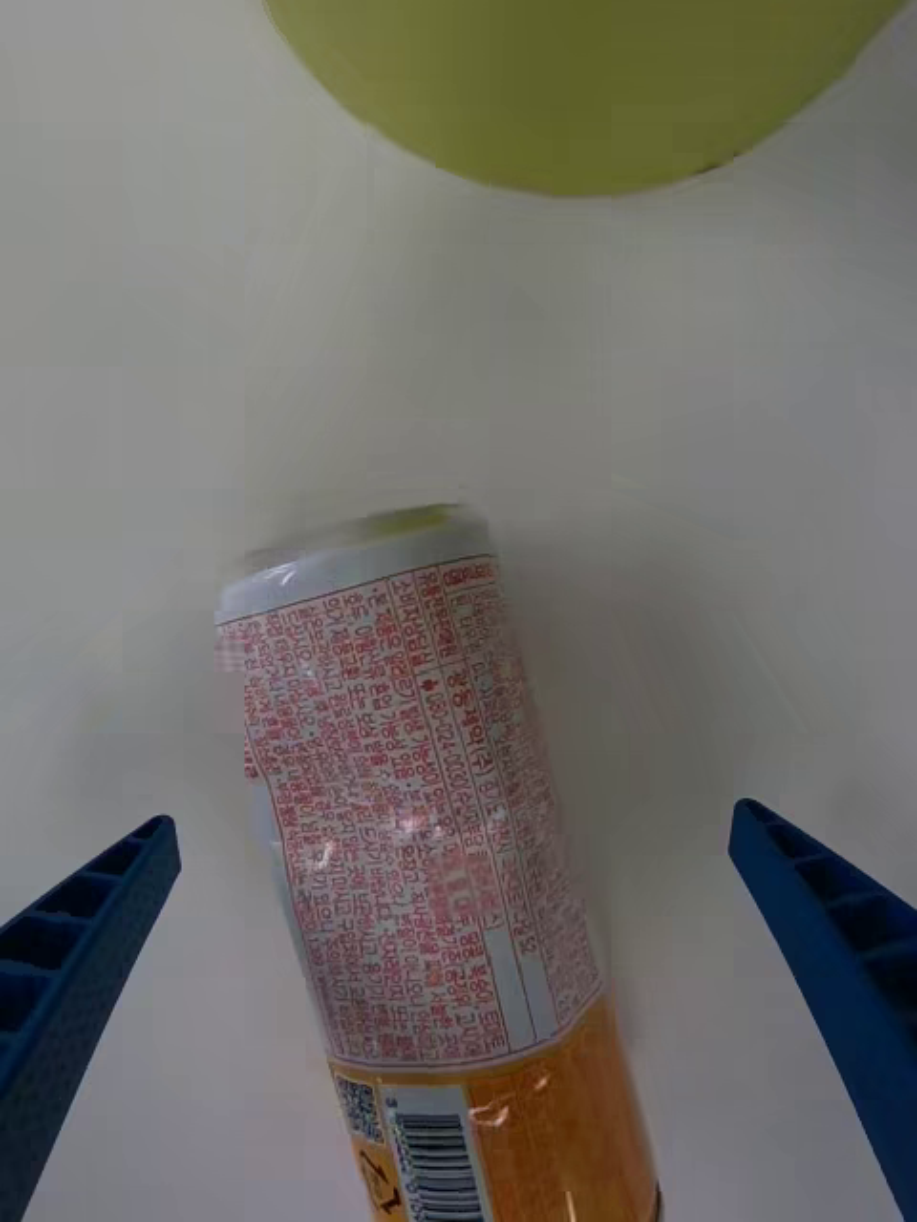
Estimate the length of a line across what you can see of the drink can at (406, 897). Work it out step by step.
Real span ≈ 4.8 cm
Opposite edges: (293, 927), (566, 856)
Span in the image = √((566 - 293)² + (927 - 856)²) = 282 px
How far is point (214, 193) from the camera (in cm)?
16.6
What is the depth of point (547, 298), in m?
0.169
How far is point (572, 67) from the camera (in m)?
0.125
